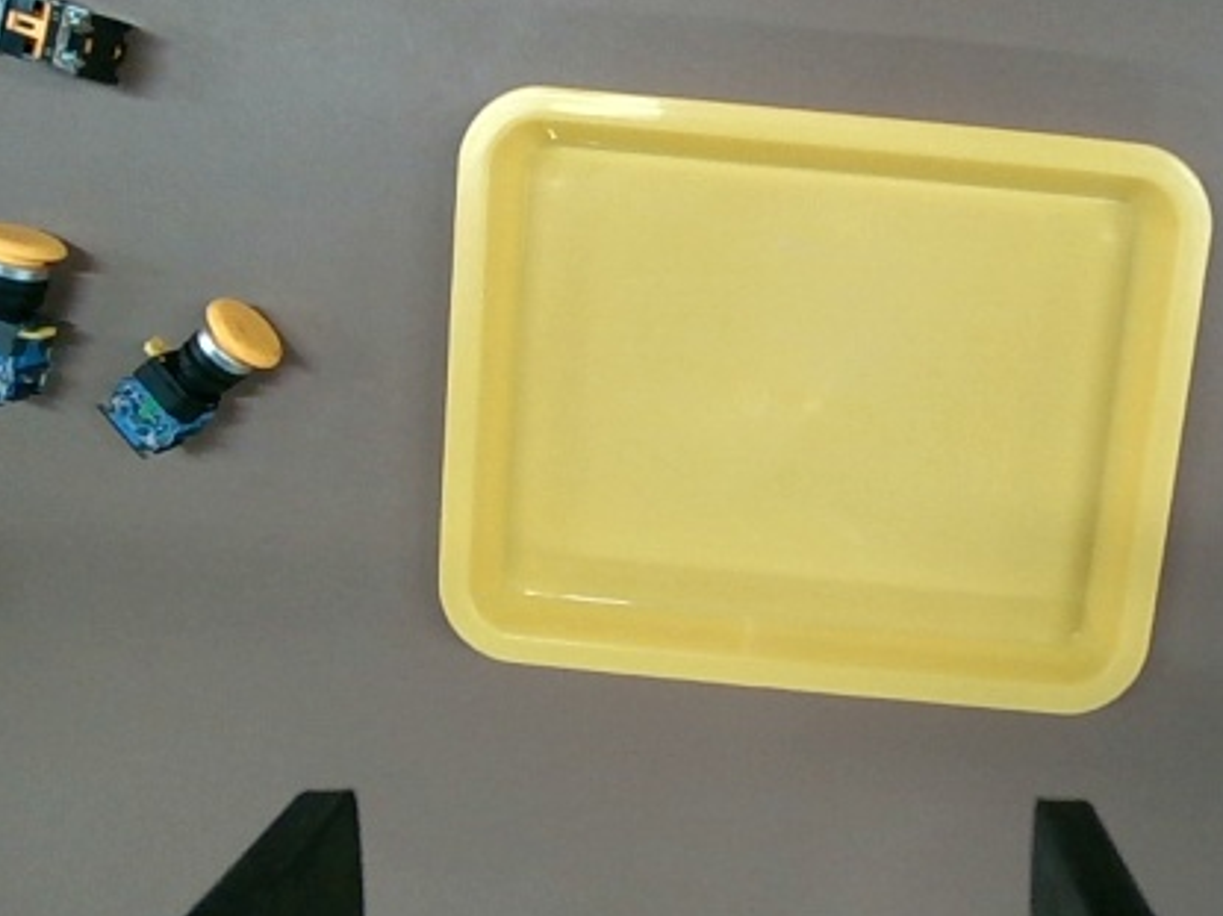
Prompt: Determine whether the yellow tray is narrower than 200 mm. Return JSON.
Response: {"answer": false}

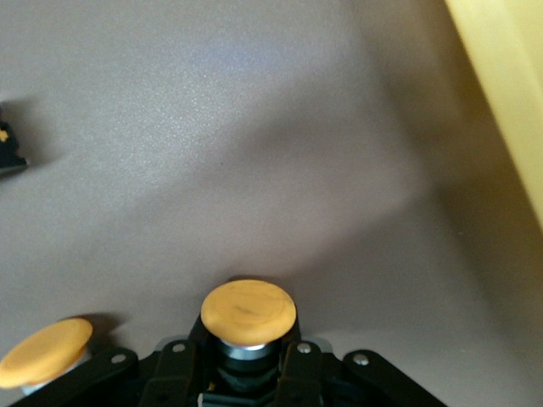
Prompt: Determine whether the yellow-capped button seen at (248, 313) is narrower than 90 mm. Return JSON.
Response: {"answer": true}

